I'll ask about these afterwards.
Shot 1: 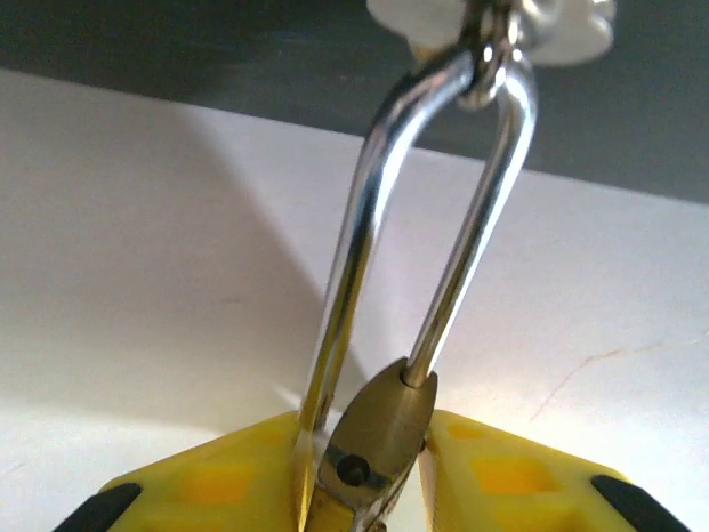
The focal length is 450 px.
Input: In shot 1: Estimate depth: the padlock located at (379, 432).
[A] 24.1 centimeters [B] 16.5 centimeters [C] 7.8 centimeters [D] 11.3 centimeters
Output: [C] 7.8 centimeters
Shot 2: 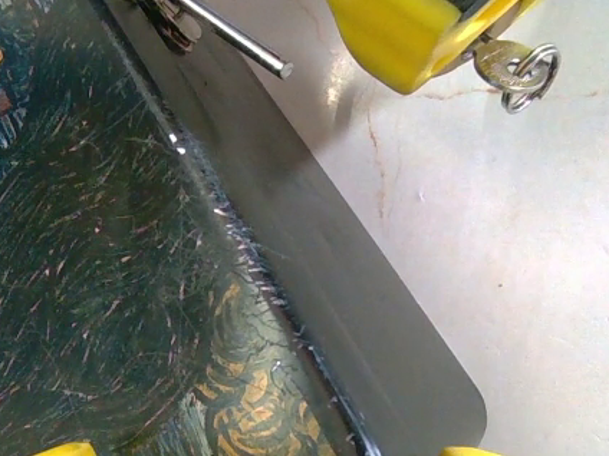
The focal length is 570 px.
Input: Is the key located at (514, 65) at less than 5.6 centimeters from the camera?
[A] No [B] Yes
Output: [A] No
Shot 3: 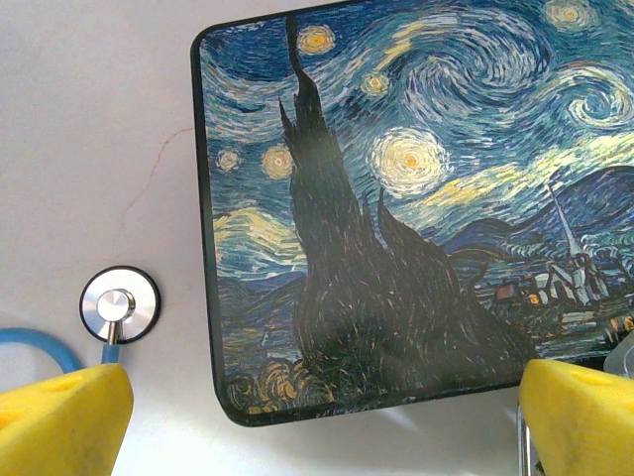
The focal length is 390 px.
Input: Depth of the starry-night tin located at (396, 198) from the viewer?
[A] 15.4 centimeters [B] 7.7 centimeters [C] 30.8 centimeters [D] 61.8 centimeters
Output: [A] 15.4 centimeters
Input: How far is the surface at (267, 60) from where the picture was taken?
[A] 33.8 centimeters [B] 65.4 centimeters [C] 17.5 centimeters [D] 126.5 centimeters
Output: [C] 17.5 centimeters
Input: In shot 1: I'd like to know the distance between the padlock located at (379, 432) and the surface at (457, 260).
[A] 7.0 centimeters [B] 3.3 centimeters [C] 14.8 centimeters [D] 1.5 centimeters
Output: [B] 3.3 centimeters
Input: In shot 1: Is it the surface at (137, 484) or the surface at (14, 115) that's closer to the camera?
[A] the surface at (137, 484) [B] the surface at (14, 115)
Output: [A] the surface at (137, 484)
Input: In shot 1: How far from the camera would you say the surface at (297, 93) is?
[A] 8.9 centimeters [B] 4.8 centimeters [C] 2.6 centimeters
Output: [A] 8.9 centimeters
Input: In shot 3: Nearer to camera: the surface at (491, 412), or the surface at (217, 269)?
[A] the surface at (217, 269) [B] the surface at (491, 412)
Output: [A] the surface at (217, 269)
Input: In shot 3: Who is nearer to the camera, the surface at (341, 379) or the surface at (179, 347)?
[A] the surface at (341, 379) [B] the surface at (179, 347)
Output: [A] the surface at (341, 379)
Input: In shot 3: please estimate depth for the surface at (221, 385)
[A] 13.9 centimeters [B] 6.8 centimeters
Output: [A] 13.9 centimeters
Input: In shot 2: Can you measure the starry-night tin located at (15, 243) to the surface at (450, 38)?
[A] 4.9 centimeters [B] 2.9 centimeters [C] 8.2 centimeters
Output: [C] 8.2 centimeters
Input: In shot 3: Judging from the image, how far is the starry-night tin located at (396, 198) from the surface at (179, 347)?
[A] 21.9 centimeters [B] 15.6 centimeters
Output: [B] 15.6 centimeters
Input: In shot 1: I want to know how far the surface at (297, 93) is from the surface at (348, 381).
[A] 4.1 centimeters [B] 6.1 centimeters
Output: [B] 6.1 centimeters
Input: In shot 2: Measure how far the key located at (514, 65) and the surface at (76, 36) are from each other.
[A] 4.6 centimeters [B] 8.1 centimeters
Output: [B] 8.1 centimeters
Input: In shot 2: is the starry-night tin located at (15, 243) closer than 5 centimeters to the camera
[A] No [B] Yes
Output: [A] No
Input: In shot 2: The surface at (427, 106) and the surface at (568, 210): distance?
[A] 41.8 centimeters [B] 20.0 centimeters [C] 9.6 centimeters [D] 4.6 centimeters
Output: [D] 4.6 centimeters
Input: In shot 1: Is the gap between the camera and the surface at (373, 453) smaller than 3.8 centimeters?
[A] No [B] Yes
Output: [A] No
